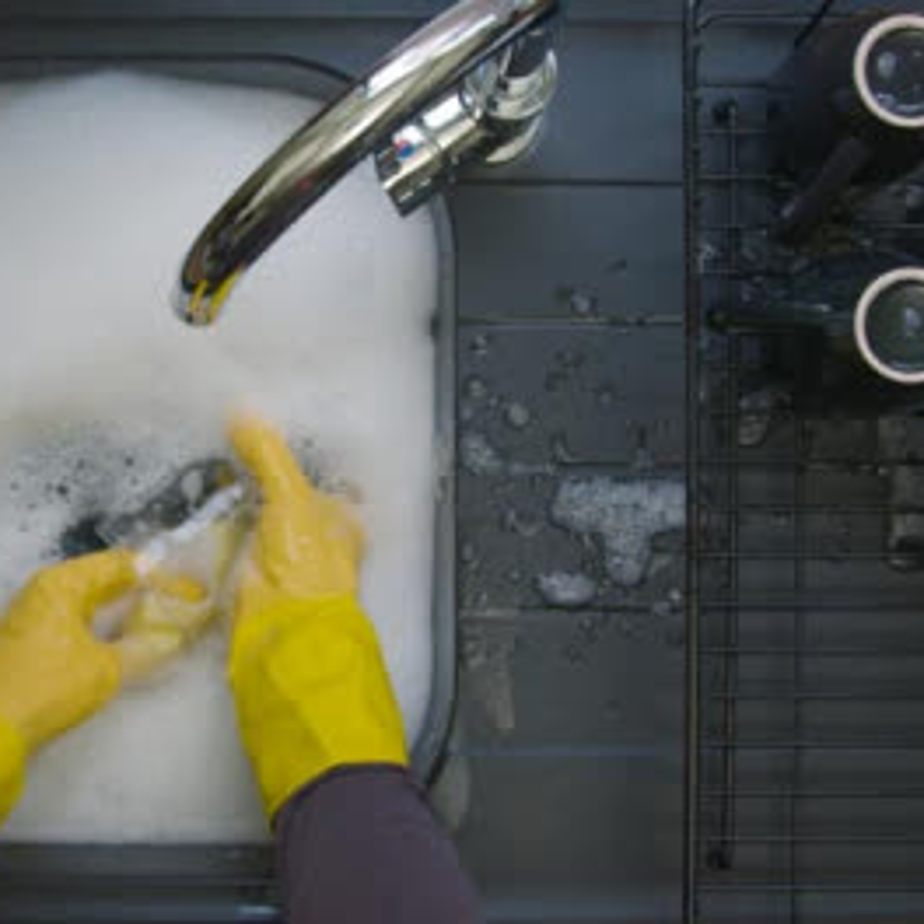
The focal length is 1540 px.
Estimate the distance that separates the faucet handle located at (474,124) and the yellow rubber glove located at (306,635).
approximately 11.2 in
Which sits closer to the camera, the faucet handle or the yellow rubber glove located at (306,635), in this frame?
the faucet handle
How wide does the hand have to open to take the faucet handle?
approximately 1.6 in
